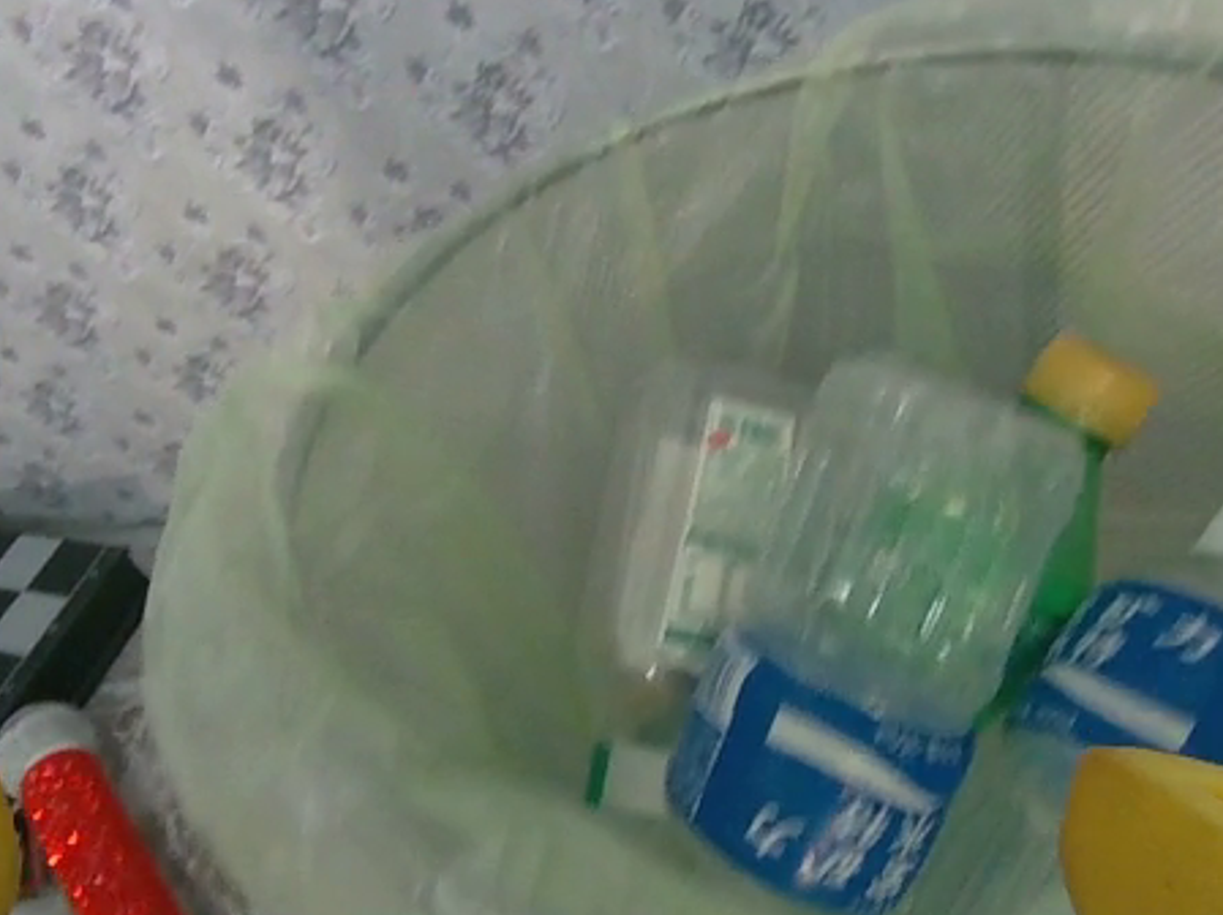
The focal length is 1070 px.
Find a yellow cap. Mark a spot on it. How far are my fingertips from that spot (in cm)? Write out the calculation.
Where the fingertips would meet: at (541, 809), depth ≈ 9.3 cm
Yellow cap: at (1090, 388), depth ≈ 27.5 cm
Ahead = object depth - fingertip depth = 27.5 - 9.3 = 18.2 cm
Right of the fingertips ≈ 14.5 cm
Down from the fingertips ≈ -4.0 cm
Total distance = √(ahead² + right² + down²) = √(18.2² + 14.5² + (-4.0)²) = 23.6 cm
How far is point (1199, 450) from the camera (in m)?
0.302
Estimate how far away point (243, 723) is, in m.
0.180
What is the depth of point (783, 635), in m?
0.245
